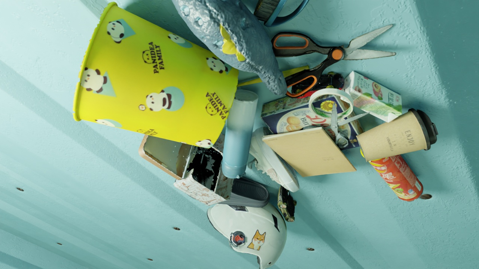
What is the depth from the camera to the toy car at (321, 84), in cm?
70.0
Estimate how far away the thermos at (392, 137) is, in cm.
72.4
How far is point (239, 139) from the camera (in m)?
0.771
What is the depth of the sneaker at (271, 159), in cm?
91.6
